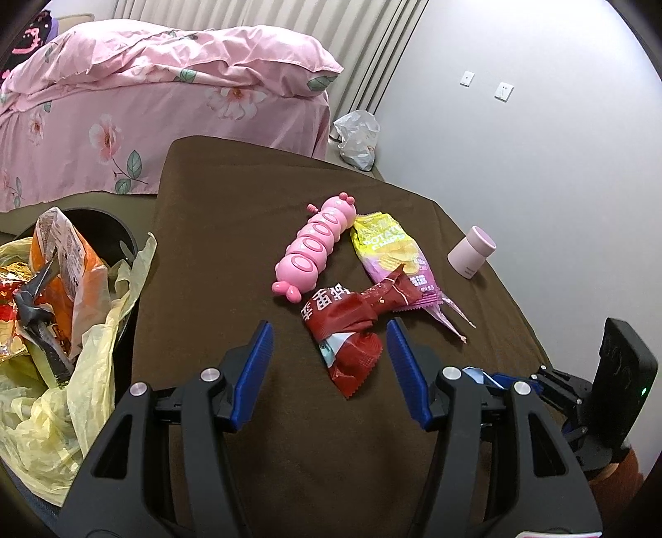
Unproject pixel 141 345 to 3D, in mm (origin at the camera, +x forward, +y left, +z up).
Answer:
(111, 107, -46)

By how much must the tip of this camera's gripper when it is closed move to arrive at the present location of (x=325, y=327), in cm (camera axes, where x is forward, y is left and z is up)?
(2.3, 0.1, -0.4)

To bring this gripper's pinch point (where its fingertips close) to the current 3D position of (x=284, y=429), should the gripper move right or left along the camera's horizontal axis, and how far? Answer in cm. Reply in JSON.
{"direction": "left", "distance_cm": 2.3}

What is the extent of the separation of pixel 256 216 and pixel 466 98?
1.300 metres

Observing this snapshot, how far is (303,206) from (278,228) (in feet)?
0.191

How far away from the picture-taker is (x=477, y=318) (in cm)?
27.7

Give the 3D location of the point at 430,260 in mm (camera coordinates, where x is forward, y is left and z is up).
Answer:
(331, -142, 6)

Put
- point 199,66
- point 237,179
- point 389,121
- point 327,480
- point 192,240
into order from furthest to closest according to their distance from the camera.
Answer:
point 389,121
point 199,66
point 237,179
point 192,240
point 327,480

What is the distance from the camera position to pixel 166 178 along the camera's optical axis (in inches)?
8.78

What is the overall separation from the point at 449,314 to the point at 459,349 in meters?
0.047

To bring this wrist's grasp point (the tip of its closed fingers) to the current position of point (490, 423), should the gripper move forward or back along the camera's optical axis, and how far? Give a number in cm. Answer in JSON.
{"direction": "back", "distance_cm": 6.8}

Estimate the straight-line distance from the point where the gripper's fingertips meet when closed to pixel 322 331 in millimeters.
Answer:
24

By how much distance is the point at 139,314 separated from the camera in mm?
123

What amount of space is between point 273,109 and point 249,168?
7.59 inches

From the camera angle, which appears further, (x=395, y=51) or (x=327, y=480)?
(x=395, y=51)

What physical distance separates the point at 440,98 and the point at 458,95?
169 millimetres

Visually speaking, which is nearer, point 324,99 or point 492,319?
point 492,319

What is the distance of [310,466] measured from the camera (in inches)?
4.08

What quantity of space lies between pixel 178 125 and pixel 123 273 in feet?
1.189

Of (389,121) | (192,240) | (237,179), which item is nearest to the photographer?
(192,240)

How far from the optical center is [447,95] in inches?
42.28

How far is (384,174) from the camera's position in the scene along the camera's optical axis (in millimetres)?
1694

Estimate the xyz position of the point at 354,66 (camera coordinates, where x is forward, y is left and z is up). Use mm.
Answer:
(1646, -223, 1651)

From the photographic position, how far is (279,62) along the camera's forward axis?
328 millimetres

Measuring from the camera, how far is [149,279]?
140 mm

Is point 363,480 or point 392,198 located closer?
point 363,480

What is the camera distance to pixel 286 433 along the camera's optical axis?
0.373ft
